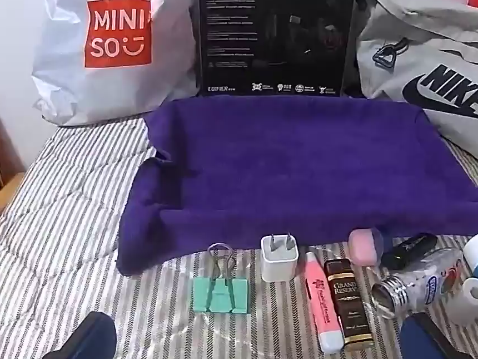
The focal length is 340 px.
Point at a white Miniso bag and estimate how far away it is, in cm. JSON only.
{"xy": [117, 14], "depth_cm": 32.2}
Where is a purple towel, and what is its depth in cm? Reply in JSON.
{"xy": [298, 165], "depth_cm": 37.1}
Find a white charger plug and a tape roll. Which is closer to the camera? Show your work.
White charger plug: at (278, 258), depth ≈ 25.7 cm
Tape roll: at (470, 299), depth ≈ 22.6 cm
Comparison: 22.6 < 25.7
Closer: tape roll
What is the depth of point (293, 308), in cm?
25.7
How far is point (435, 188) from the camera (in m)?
0.351
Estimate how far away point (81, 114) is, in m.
0.412
